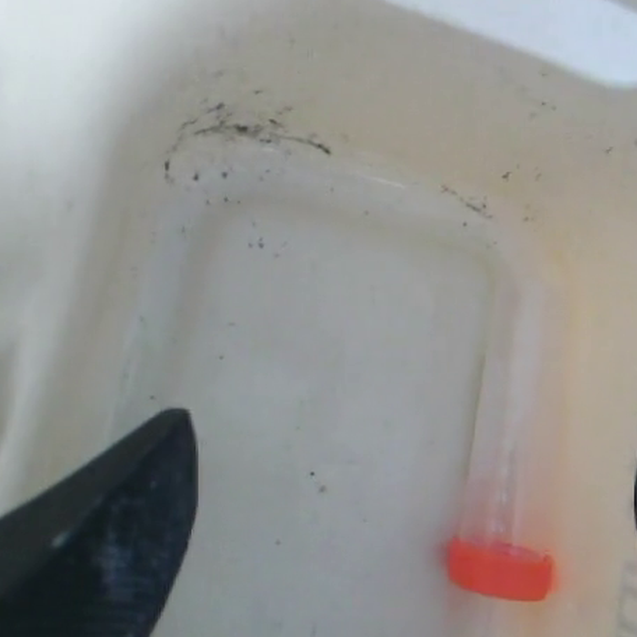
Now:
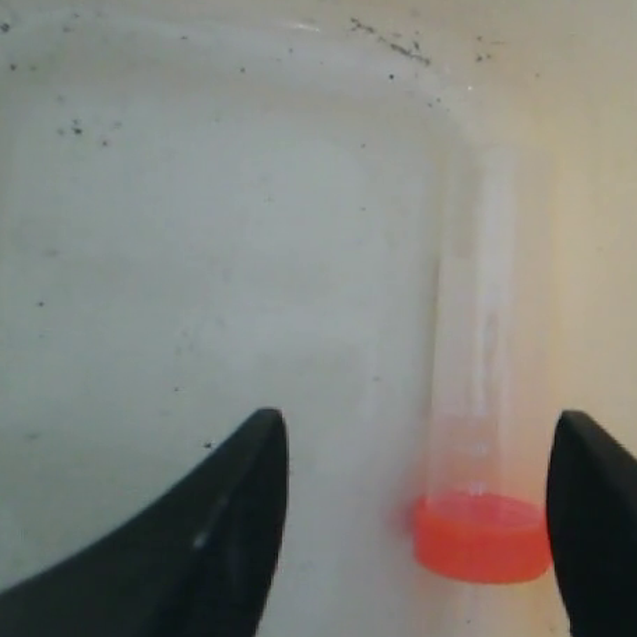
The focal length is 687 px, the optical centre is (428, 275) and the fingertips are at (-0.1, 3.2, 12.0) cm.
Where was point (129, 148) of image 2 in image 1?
[289, 260]
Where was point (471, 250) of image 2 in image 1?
[507, 353]
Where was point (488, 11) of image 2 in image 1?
[535, 192]
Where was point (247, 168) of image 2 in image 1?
[361, 278]
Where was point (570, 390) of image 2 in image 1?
[571, 461]
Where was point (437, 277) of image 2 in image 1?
[481, 370]
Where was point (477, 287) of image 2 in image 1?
[509, 381]
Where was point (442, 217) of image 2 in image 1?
[489, 326]
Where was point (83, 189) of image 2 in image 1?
[258, 283]
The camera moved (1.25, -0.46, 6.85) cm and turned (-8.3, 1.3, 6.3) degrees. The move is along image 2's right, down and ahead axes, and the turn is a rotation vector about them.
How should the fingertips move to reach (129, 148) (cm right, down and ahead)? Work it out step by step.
Match in image 1: (289, 260)
Lens distortion: small
Corrected for the turn = (289, 260) rotated by (8.3, -1.3, -6.3) degrees = (265, 176)
Parallax in x = 265 − 129 = 136 px
Pixels from centre = 265 − 428 = -163 px
Depth = (focal length × move right − pixels from centre × move ahead) ÷ parallax = (687 × 1.25 − (-163) × 6.85) ÷ 136 = (858.75 − (-1116.55)) ÷ 136 = 1975.3 ÷ 136 = 14.5 cm
Right of the camera = (x − centre x) × depth ÷ focal length = (129 − 428) × 14.5 ÷ 687 = -6.3 cm
Down from the camera = (y − centre y) × depth ÷ focal length = (148 − 275) × 14.5 ÷ 687 = -2.7 cm
From the fingertips = (right, down, depth) − fingertips = (-6.3, -2.7, 14.5) − (-0.1, 3.2, 12.0) = (-6.2, -5.9, 2.5) cm
Would the fingertips close on that exact spot? no
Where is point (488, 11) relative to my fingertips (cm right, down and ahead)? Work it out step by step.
Match in image 1: (535, 192)
Lens distortion: small
Corrected for the turn = (535, 192) rotated by (8.3, -1.3, -6.3) degrees = (506, 78)
Parallax in y = 78 − 11 = 67 px
Pixels from centre = 78 − 275 = -197 px
Depth = (focal length × move down − pixels from centre × move ahead) ÷ parallax = (687 × (-0.46) − (-197) × 6.85) ÷ 67 = (-316.02 − (-1349.45)) ÷ 67 = 1033.43 ÷ 67 = 15.4 cm
Right of the camera = (x − centre x) × depth ÷ focal length = (488 − 428) × 15.4 ÷ 687 = 1.3 cm
Down from the camera = (y − centre y) × depth ÷ focal length = (11 − 275) × 15.4 ÷ 687 = -5.9 cm
From the fingertips = (right, down, depth) − fingertips = (1.3, -5.9, 15.4) − (-0.1, 3.2, 12.0) = (1.4, -9.1, 3.4) cm
Would the fingertips close on that exact spot? no
